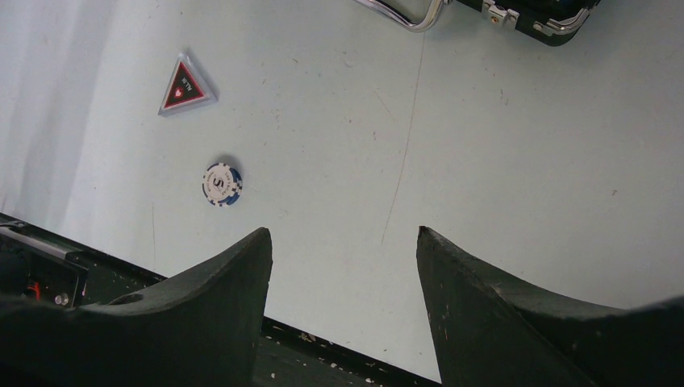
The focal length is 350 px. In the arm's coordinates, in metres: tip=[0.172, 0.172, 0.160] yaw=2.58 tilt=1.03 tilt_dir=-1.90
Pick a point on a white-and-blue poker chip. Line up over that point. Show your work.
White-and-blue poker chip: pixel (222, 185)
Spot straight below the gripper: (408, 233)
Error right in the picture ~ -0.179 m
Error up in the picture ~ 0.047 m
Picture right, in the arm's axes = (cos(yaw), sin(yaw)) = (cos(2.58), sin(2.58)) = (-0.846, 0.533)
Picture up, in the arm's axes = (-sin(yaw), cos(yaw)) = (-0.533, -0.846)
Move = error right * picture right + error up * picture up = -0.179 * (-0.846, 0.533) + 0.047 * (-0.533, -0.846) = (0.126, -0.135) m
New position = tip + move = (0.172, 0.172) + (0.126, -0.135) = (0.298, 0.037) m
Distance to move = sqrt(0.126**2 + (-0.135)**2) = 0.185 m
Lined up already (within 0.02 m)? 0.185 >= 0.02, so no
